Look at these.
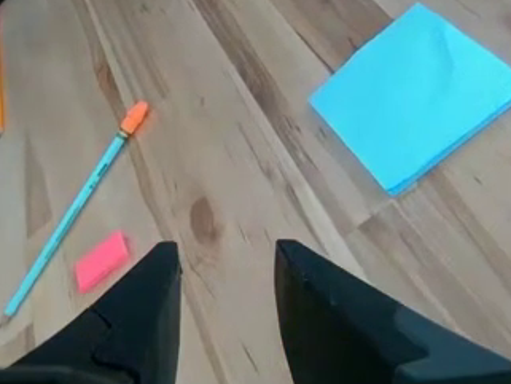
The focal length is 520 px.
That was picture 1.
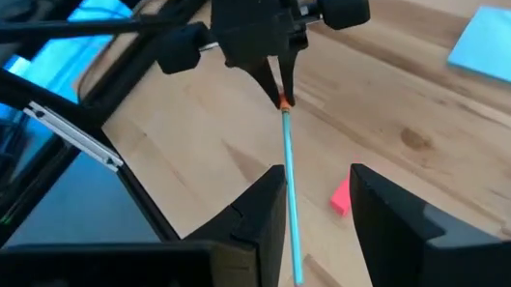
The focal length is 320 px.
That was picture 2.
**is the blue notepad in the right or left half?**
Right

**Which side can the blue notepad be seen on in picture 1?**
Right

